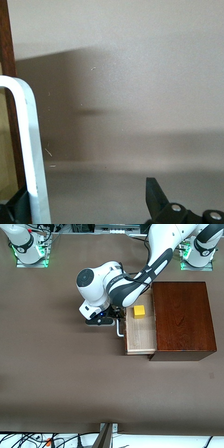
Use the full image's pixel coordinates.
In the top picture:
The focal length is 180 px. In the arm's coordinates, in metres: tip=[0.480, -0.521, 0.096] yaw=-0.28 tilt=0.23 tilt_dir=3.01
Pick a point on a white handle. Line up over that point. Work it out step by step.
White handle: at (29, 140)
Where the gripper would land: (114, 147)
Gap right in the picture ≈ -0.029 m
Gap up in the picture ≈ 0.050 m
Picture right, in the arm's axes = (cos(yaw), sin(yaw)) = (cos(-0.28), sin(-0.28)) = (0.961, -0.276)
Picture up, in the arm's axes = (-sin(yaw), cos(yaw)) = (0.276, 0.961)
Move = gap right · picture right + gap up · picture up = -0.029 · (0.961, -0.276) + 0.050 · (0.276, 0.961) = (-0.014, 0.056) m
New position = tip + move = (0.480, -0.521) + (-0.014, 0.056) = (0.466, -0.465) m
Length of the move = √((-0.014)² + 0.056²) = 0.058 m
Lined up before moving (within 0.02 m)? 0.058 ≥ 0.02, so no
